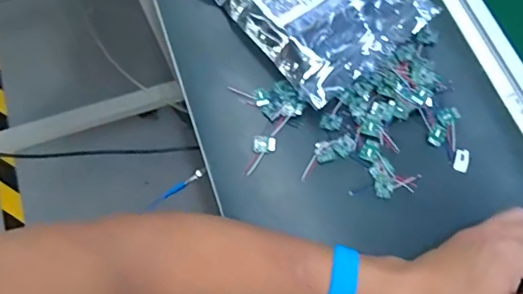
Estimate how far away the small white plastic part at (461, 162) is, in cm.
44.1
